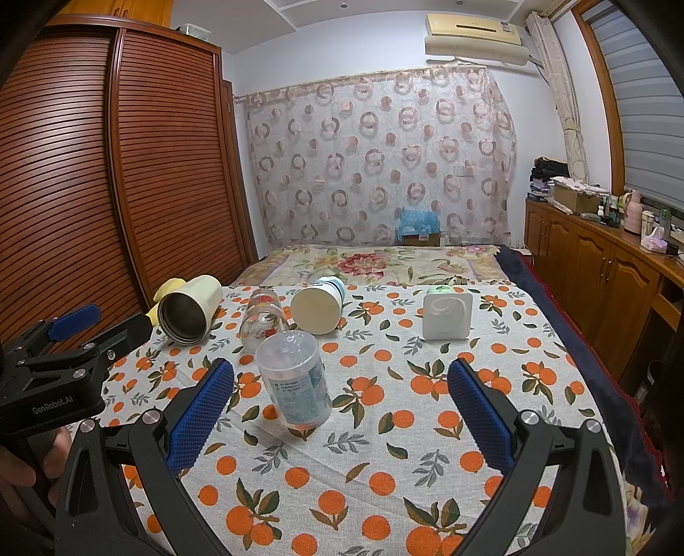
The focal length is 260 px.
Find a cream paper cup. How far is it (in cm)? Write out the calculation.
Pixel: (319, 306)
Edge pixels: (309, 285), (333, 329)
Span in pixels = √((333 - 309)² + (329 - 285)²) = 50 px
Actual span ≈ 6.9 cm
Distance from the camera = focal length · actual span / span in pixels = 260 · 6.9 / 50 = 35.9 cm
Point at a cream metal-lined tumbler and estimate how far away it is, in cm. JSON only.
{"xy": [190, 310], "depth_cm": 40.5}
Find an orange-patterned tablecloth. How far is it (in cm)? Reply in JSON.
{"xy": [385, 449], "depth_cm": 19.4}
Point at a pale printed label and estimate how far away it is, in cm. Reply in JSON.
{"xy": [295, 385], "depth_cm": 20.0}
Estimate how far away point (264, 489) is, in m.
0.16
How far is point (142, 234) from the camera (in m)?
0.78
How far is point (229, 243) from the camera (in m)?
1.35
